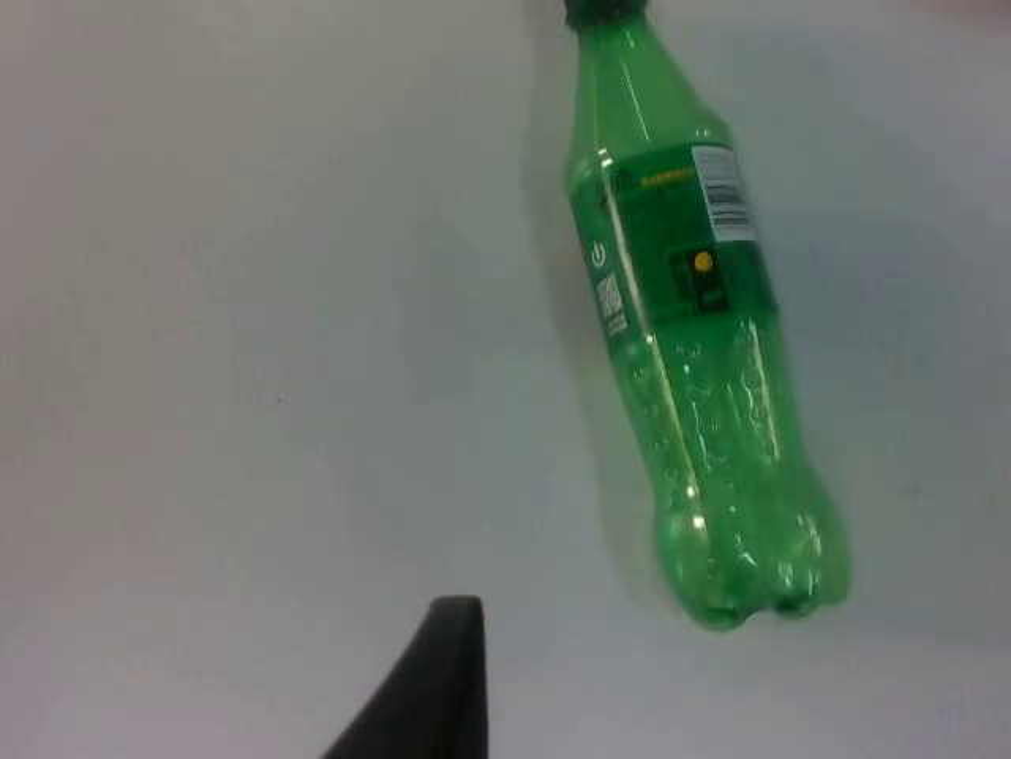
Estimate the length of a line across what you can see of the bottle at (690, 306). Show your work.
Actual span ≈ 5.7 cm
Edges: (604, 331), (768, 284)
Span in the image = √((768 - 604)² + (331 - 284)²) = 171 px
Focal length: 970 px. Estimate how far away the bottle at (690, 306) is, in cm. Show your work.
Depth = focal length · actual span / span in the image = 970 · 5.7 / 171 = 32.3 cm
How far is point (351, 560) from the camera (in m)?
0.342
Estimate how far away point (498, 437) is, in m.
0.359
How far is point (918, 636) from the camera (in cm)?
36.9
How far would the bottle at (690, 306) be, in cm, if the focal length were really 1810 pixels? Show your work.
Depth = focal length · actual span / span in the image = 1810 · 5.7 / 171 = 60.3 cm
